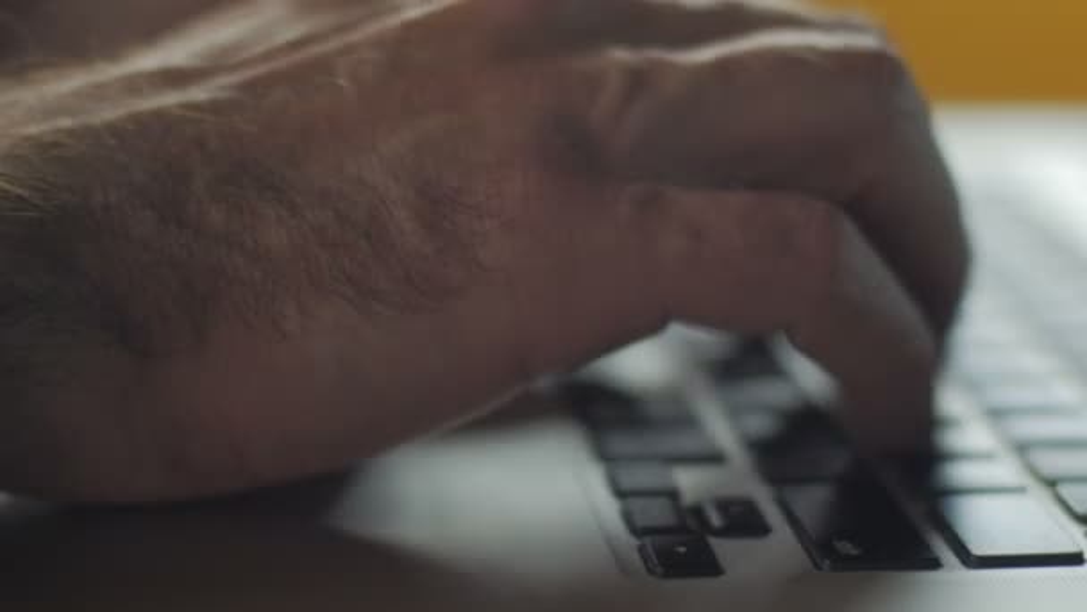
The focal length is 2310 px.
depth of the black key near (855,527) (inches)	11.5
